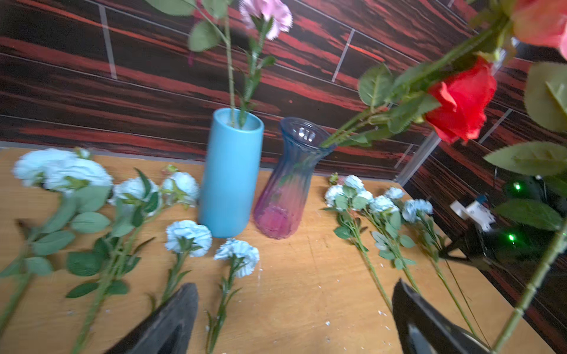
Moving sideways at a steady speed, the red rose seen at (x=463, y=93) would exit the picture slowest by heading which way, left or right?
Left
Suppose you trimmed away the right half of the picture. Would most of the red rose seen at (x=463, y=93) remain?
No
